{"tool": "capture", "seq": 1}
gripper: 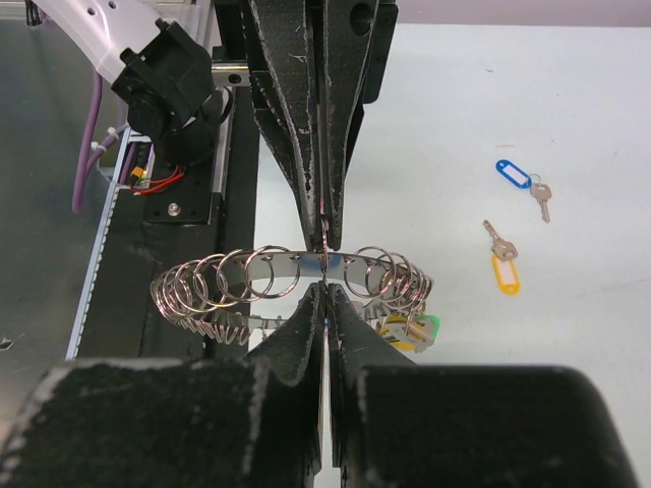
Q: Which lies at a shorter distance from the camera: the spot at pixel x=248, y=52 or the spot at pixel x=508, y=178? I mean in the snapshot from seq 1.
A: the spot at pixel x=248, y=52
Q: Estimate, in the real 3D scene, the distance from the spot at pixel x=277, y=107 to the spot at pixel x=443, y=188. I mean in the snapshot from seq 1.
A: roughly 338 millimeters
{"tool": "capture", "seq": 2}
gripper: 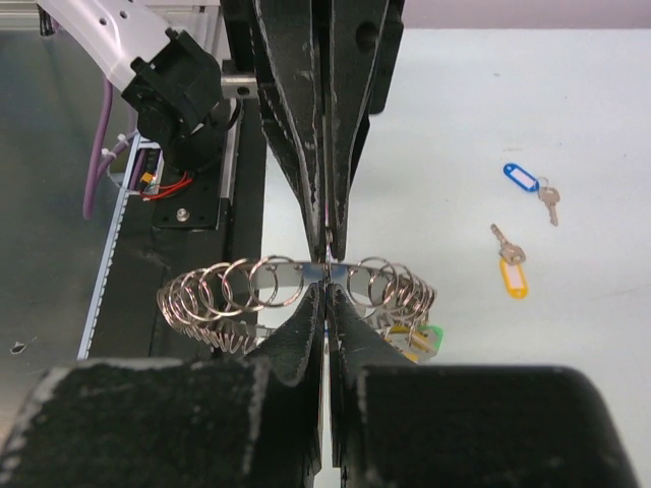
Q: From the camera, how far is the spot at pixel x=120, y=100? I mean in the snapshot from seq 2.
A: roughly 535 millimeters
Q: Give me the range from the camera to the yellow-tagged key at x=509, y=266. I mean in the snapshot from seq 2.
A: roughly 427 millimeters
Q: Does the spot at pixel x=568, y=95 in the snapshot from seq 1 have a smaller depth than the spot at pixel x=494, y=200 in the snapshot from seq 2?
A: no
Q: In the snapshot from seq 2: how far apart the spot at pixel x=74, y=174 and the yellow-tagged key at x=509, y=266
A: roughly 517 millimeters
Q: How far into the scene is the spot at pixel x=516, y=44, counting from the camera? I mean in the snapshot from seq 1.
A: roughly 593 millimeters
